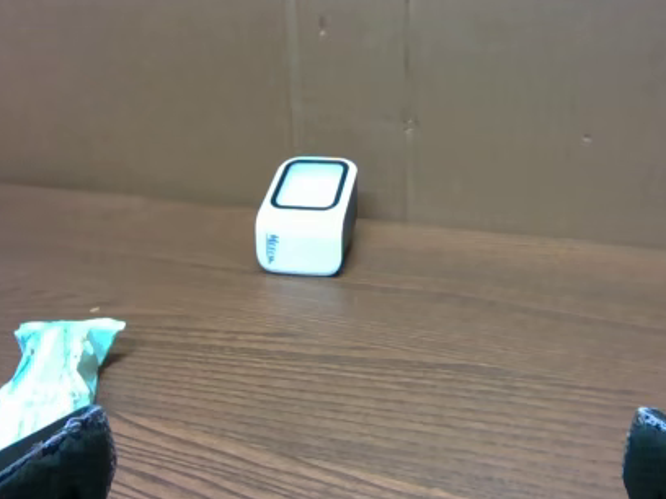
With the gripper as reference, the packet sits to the left.
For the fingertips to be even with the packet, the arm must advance 202mm.
